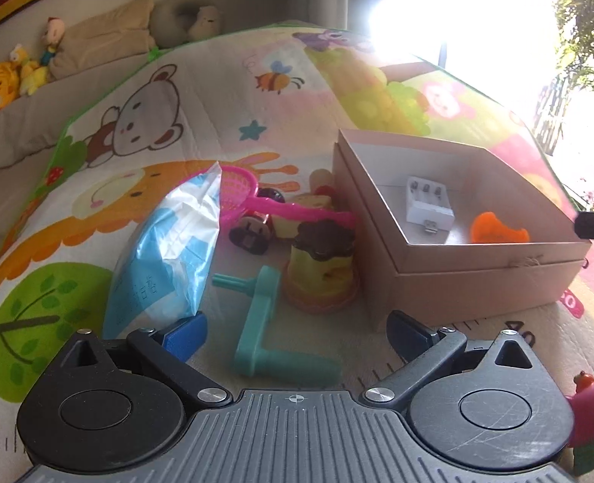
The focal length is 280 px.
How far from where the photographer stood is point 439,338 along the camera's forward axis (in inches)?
3.59

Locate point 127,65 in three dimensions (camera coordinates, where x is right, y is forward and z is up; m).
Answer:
(-0.637, 0.773, 0.665)

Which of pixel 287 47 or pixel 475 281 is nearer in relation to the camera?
pixel 475 281

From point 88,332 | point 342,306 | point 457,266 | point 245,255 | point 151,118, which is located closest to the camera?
point 88,332

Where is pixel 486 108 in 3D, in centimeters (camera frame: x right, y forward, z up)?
(36.2, 40.9, 25.4)

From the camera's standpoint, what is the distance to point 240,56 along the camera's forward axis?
0.45 meters

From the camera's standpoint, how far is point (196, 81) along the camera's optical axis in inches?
18.03

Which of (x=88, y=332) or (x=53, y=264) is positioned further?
(x=53, y=264)

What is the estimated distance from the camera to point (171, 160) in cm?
40.4

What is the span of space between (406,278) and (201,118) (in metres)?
0.46

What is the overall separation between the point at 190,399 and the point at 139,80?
66.8 centimetres

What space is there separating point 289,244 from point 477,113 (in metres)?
0.45

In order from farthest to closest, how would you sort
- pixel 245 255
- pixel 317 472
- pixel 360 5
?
pixel 360 5 → pixel 245 255 → pixel 317 472

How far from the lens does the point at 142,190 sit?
0.998ft

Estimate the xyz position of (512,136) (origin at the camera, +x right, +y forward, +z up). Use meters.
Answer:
(0.389, 0.376, 0.188)

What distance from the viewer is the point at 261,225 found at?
215 millimetres

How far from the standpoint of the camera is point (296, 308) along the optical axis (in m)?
0.18

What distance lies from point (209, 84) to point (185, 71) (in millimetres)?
77

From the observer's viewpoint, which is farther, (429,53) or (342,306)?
(429,53)

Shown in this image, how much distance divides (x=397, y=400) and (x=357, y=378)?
0.300ft

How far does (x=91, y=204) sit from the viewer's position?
0.28m

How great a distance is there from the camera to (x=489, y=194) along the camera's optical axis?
287 mm

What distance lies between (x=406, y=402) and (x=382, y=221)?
0.11 m
